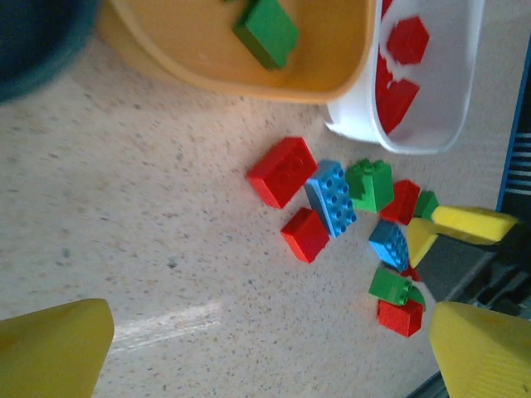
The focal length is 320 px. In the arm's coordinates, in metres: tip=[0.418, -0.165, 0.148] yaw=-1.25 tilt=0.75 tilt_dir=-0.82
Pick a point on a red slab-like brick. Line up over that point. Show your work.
Red slab-like brick: at (288, 165)
Spot straight below the gripper: (127, 223)
Gap right in the picture: about 0.110 m
Gap up in the picture: about 0.031 m
Picture right, in the arm's axes = (cos(yaw), sin(yaw)) = (cos(-1.25), sin(-1.25)) = (0.315, -0.949)
Picture up, in the arm's axes = (-sin(yaw), cos(yaw)) = (0.949, 0.315)
Move = gap right * picture right + gap up * picture up = 0.110 * (0.315, -0.949) + 0.031 * (0.949, 0.315) = (0.064, -0.095) m
Goal = tip + move = (0.418, -0.165) + (0.064, -0.095) = (0.482, -0.260) m
Distance to move = sqrt(0.064^2 + (-0.095)^2) = 0.115 m
Already lined up (within 0.02 m)? 0.115 >= 0.02, so no
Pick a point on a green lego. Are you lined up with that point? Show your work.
Green lego: at (264, 28)
Spot straight below the gripper: (127, 223)
Gap right in the picture: about 0.087 m
Gap up in the picture: about 0.122 m
Picture right, in the arm's axes = (cos(yaw), sin(yaw)) = (cos(-1.25), sin(-1.25)) = (0.315, -0.949)
Picture up, in the arm's axes = (-sin(yaw), cos(yaw)) = (0.949, 0.315)
Move = gap right * picture right + gap up * picture up = 0.087 * (0.315, -0.949) + 0.122 * (0.949, 0.315) = (0.143, -0.044) m
Goal = tip + move = (0.418, -0.165) + (0.143, -0.044) = (0.561, -0.209) m
Distance to move = sqrt(0.143^2 + (-0.044)^2) = 0.150 m
Lined up (within 0.02 m)? 0.150 >= 0.02, so no
